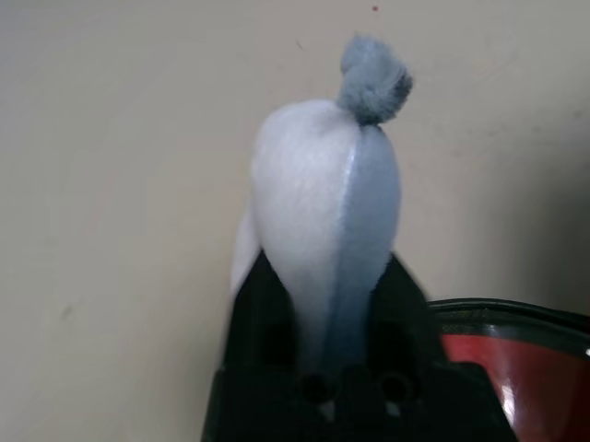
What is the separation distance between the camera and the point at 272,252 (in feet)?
0.32

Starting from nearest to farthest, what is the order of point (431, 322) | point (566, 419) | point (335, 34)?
point (431, 322)
point (566, 419)
point (335, 34)

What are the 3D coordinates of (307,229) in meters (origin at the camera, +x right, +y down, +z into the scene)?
(0.003, 0.002, 0.088)

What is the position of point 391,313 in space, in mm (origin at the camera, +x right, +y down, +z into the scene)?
(22, 20, 82)

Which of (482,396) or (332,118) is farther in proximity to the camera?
(332,118)

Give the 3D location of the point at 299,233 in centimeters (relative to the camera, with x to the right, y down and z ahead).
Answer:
(0.1, 0.2, 8.9)

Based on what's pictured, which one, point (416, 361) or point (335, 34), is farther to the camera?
point (335, 34)

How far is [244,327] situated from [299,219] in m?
0.03

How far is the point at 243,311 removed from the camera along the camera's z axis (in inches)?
3.36

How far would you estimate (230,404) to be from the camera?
0.06 meters

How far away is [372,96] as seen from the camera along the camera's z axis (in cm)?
9.0

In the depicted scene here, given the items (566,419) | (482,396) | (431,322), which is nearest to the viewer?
(482,396)

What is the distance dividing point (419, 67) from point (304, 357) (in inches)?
8.77

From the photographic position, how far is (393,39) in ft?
0.86

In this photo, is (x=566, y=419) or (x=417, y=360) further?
(x=566, y=419)

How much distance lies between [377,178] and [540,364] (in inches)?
4.30

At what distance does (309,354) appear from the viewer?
86 millimetres

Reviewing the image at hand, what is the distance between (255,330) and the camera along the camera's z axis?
0.08m

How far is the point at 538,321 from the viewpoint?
5.61 inches

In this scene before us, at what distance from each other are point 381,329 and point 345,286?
1.2cm

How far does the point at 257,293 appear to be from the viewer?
0.292ft

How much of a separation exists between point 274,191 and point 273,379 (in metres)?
0.05
